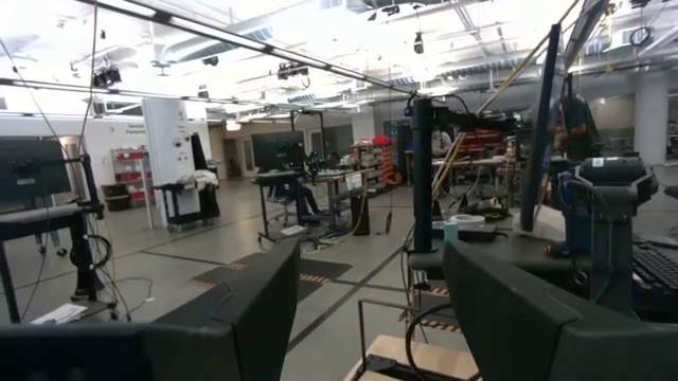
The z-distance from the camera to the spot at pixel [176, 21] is two hundred eighty-seven centimetres.
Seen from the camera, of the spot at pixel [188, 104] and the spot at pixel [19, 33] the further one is the spot at pixel [188, 104].
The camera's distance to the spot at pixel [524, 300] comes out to seven centimetres.
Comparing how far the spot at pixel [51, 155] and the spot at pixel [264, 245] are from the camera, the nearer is the spot at pixel [51, 155].
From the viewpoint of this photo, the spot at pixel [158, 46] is four hundred forty centimetres away.
